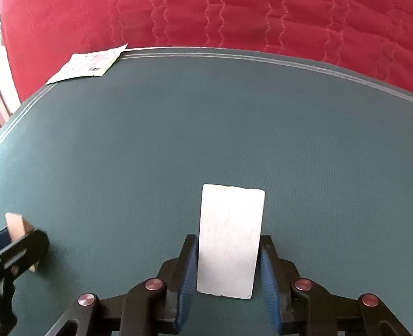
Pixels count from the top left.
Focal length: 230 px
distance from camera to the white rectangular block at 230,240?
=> From the viewpoint of this photo, the white rectangular block at 230,240 is 10.6 cm away.
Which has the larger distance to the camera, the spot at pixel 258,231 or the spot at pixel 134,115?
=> Of the spot at pixel 258,231 and the spot at pixel 134,115, the one sitting further away is the spot at pixel 134,115.
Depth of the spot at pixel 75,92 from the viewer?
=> The spot at pixel 75,92 lies at roughly 28.2 cm from the camera.
